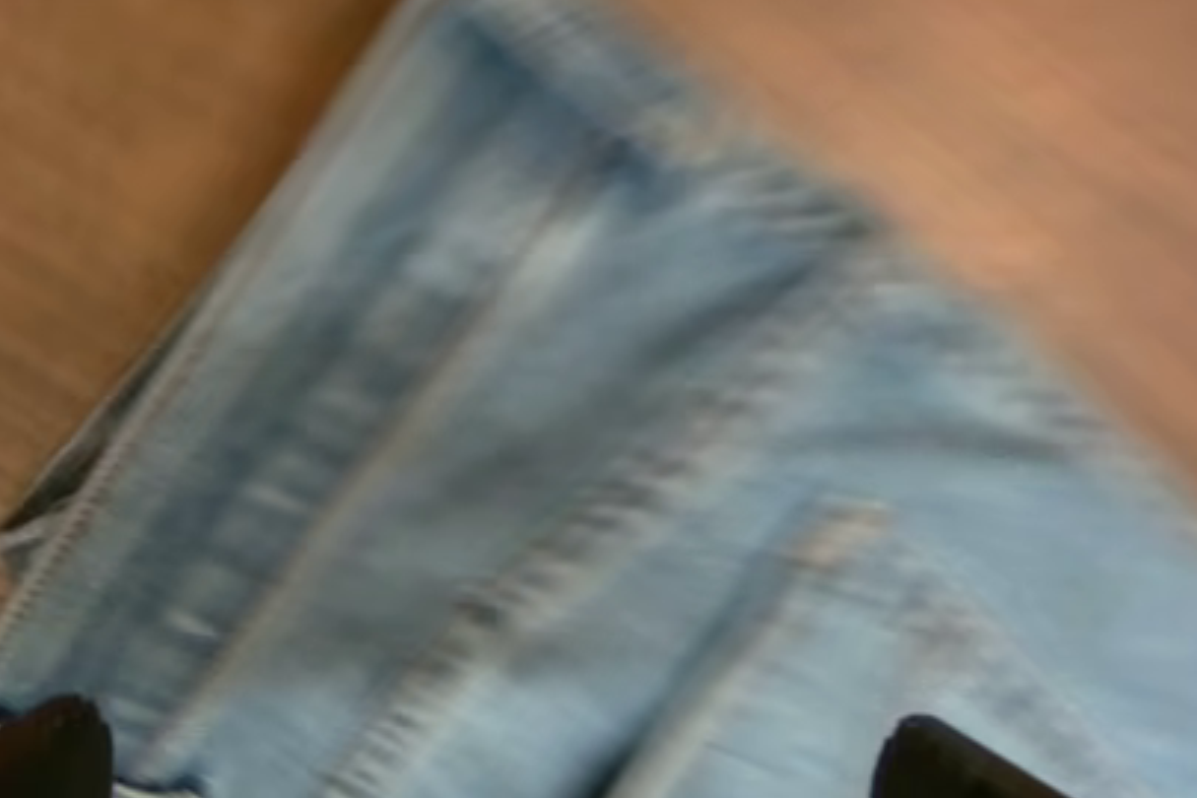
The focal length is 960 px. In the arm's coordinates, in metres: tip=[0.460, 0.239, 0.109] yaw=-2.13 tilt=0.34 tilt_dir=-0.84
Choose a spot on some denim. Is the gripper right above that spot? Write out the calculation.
Denim: pixel (577, 495)
Spot straight below the gripper: (442, 498)
Gap right in the image ≈ 0.029 m
Gap up in the image ≈ 0.001 m
Image right, in the arm's axes = (cos(yaw), sin(yaw)) = (cos(-2.13), sin(-2.13)) = (-0.531, -0.848)
Image up, in the arm's axes = (-sin(yaw), cos(yaw)) = (0.848, -0.531)
Move = gap right × image right + gap up × image up = 0.029 × (-0.531, -0.848) + 0.001 × (0.848, -0.531) = (-0.015, -0.025) m
Target = tip + move = (0.460, 0.239) + (-0.015, -0.025) = (0.445, 0.214) m
Distance to move = √((-0.015)² + (-0.025)²) = 0.029 m
Lined up (within 0.02 m)? 0.029 ≥ 0.02, so no
